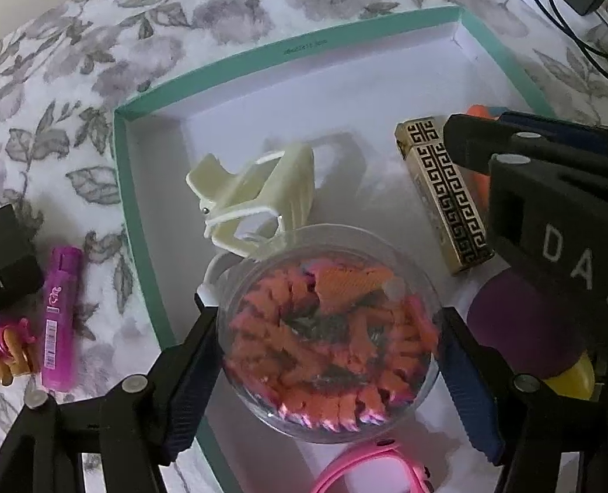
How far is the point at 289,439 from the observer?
5.87 inches

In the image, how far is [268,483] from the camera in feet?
0.470

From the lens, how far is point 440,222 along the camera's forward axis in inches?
6.28

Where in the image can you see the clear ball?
(330, 338)

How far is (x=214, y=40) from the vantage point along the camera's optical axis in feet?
0.707

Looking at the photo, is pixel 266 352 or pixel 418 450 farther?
pixel 418 450

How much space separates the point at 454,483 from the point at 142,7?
0.398m

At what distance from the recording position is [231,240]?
140 mm

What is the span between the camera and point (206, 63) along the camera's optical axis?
211 mm

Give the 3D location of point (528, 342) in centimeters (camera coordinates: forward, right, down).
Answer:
(10.8, 8.0, 3.7)

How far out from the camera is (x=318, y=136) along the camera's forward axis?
18.9 centimetres

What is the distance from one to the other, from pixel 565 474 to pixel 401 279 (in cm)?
17.6

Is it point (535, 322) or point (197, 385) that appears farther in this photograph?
point (535, 322)

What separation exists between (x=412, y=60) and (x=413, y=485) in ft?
0.789

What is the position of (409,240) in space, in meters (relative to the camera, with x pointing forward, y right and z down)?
(0.172, 0.052, -0.003)

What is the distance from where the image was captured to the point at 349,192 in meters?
0.180

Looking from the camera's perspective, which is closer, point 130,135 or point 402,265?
point 402,265

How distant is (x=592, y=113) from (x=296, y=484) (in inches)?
12.42
